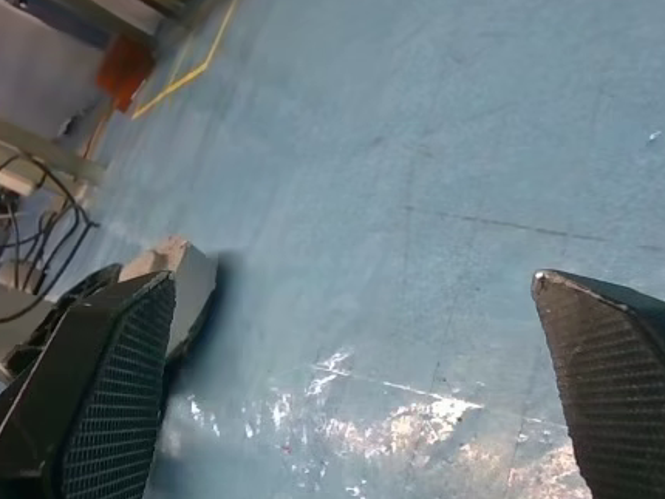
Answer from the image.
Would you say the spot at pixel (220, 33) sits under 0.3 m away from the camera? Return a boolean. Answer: false
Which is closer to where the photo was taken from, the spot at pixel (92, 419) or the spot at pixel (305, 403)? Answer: the spot at pixel (92, 419)
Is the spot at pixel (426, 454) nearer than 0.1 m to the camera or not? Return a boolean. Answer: false
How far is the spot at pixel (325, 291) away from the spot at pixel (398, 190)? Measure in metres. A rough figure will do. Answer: 0.06 m
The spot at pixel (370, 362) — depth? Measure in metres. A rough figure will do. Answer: 0.24 m
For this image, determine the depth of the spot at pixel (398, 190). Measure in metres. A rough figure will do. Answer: 0.28 m
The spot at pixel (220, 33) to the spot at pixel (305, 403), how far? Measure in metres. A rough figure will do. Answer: 0.56 m
